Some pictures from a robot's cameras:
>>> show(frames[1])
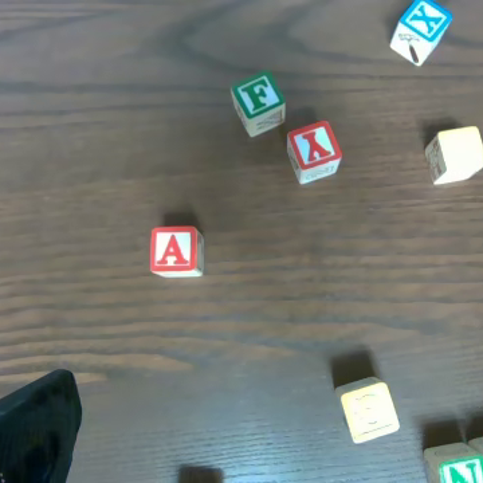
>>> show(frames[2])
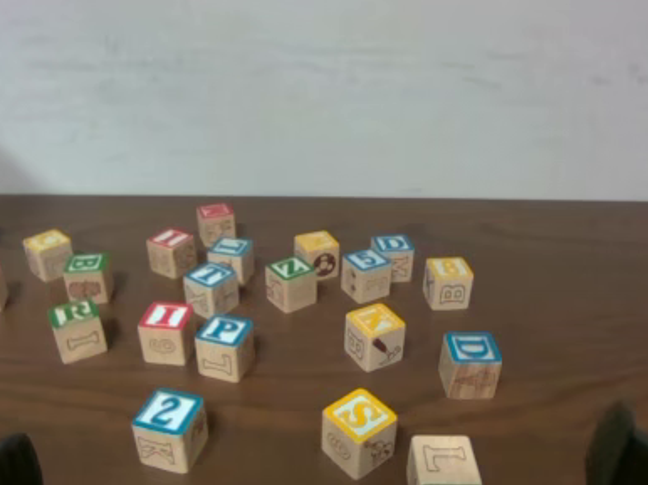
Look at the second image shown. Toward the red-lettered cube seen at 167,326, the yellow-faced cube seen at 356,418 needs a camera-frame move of 11.6 centimetres left, 4.2 centimetres up and 7.0 centimetres forward.
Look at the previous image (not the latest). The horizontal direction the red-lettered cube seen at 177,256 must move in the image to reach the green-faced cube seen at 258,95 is right.
